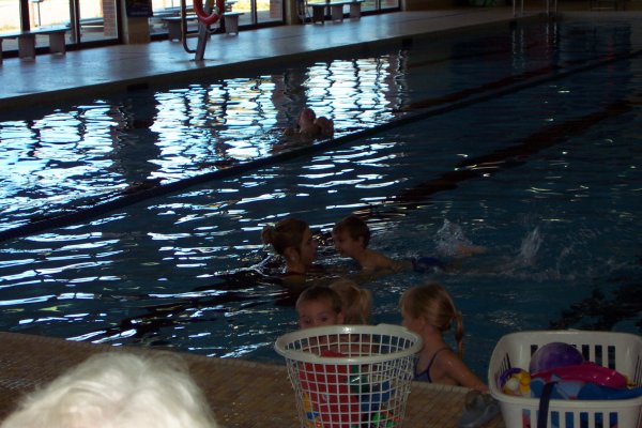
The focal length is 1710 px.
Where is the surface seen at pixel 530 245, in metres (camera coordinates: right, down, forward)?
(1.15, 0.17, 9.42)

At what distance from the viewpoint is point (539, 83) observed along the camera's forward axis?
821 inches

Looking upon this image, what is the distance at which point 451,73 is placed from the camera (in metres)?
23.0

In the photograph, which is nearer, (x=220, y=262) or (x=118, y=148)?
(x=220, y=262)

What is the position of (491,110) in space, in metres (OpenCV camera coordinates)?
(1.79, -1.08, 17.86)

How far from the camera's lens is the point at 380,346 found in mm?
4035

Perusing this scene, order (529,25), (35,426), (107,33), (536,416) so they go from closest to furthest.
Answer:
(35,426) → (536,416) → (107,33) → (529,25)

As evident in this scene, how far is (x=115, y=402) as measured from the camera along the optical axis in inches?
71.8

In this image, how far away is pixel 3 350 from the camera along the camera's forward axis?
5.69 m

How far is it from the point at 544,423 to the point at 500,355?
0.69m

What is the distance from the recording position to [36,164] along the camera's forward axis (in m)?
13.7

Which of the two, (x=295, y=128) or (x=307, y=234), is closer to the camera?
(x=307, y=234)

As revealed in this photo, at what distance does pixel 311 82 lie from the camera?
21786mm

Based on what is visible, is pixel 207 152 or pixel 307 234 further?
pixel 207 152

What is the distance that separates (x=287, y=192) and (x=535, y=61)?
1305 centimetres

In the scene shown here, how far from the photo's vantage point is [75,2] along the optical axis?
95.3ft

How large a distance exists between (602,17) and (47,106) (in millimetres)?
21080

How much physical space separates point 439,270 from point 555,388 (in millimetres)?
5055

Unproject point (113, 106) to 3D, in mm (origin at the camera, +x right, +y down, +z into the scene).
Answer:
(-2319, -1204, 19114)

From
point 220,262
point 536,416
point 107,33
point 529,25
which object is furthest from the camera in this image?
point 529,25

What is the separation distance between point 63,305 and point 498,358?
447 cm

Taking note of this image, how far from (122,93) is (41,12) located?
8546 mm

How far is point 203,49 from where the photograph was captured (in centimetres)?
2460
